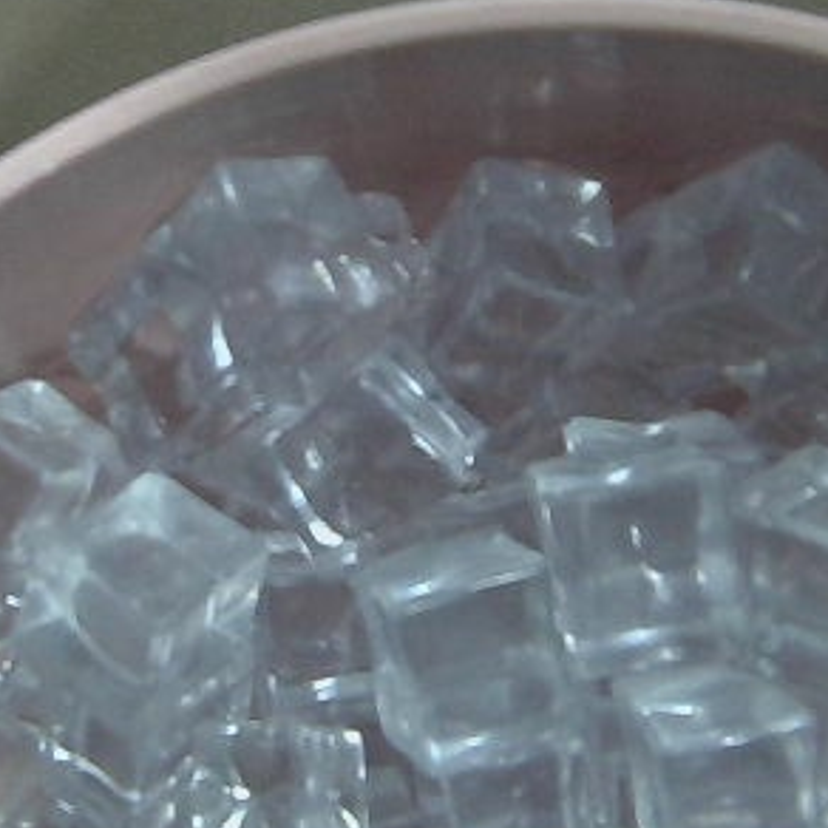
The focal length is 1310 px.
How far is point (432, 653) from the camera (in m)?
0.164
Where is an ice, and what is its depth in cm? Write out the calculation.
Position in the image: (718, 738)
Opposite edges: (637, 802), (814, 777)
Apparent size = √((814 − 637)² + (802 − 777)²) = 179 px
Real size ≈ 2.2 cm
Depth = focal length × real size ÷ apparent size = 1310 × 2.2 ÷ 179 = 16.1 cm
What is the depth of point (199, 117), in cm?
12.8
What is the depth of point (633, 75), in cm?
13.4
